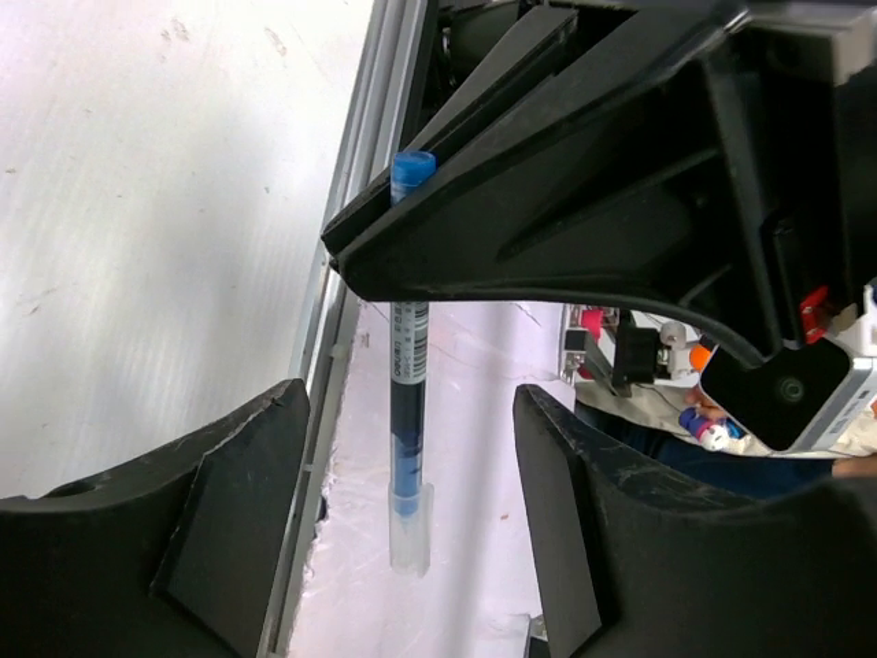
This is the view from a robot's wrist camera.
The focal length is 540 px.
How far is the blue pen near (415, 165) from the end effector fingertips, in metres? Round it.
0.06
